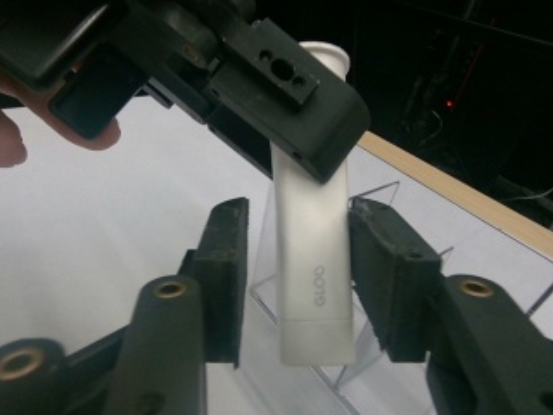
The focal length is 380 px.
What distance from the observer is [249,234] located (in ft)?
0.984

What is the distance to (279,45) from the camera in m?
0.092

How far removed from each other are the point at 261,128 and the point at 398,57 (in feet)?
4.690

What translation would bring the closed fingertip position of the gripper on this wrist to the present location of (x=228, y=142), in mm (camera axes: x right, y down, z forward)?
(-22, -28, 15)

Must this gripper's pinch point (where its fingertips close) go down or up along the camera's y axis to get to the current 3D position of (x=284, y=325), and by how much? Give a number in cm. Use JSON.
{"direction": "down", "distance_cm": 2.2}

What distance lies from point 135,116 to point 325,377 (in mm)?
359

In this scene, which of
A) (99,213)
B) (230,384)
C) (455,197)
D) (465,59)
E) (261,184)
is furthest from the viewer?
(465,59)

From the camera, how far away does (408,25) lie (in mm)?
1286

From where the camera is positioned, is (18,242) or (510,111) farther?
(510,111)

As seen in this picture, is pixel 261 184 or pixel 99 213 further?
pixel 261 184

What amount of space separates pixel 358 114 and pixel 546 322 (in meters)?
0.271

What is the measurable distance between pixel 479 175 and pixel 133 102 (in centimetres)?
150.1

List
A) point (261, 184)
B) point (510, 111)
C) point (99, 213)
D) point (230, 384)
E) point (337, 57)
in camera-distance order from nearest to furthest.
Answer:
1. point (337, 57)
2. point (230, 384)
3. point (99, 213)
4. point (261, 184)
5. point (510, 111)

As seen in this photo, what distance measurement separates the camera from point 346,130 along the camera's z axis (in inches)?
3.79

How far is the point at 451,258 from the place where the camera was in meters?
0.192

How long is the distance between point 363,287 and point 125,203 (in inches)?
10.18

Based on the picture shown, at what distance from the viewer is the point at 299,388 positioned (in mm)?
201

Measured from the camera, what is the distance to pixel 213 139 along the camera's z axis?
0.422m

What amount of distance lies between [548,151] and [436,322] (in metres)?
1.787

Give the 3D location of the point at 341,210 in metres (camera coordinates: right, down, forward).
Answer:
(0.016, 0.001, 0.096)

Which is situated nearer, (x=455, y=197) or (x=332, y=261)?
(x=332, y=261)

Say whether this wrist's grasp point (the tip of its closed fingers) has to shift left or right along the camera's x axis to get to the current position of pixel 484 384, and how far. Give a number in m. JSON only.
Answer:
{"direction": "right", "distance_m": 0.024}

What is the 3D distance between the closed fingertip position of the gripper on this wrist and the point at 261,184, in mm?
254

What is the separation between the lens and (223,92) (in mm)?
91

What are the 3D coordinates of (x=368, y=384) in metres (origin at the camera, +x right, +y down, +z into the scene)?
(0.051, 0.099, 0.210)

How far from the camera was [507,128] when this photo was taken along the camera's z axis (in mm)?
1443

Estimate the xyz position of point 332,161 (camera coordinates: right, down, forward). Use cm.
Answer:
(1.4, -1.2, 9.7)
